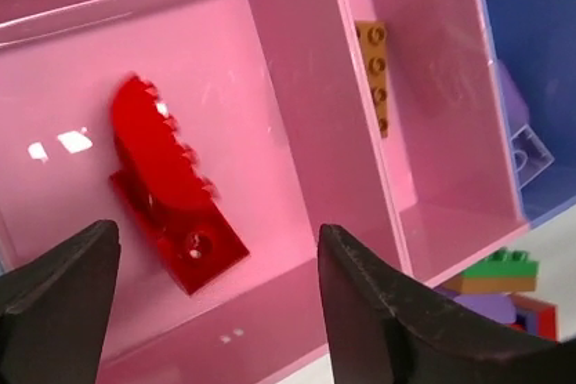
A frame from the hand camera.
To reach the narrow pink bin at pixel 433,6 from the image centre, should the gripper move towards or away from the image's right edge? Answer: towards
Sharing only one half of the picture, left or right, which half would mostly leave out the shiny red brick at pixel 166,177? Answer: right
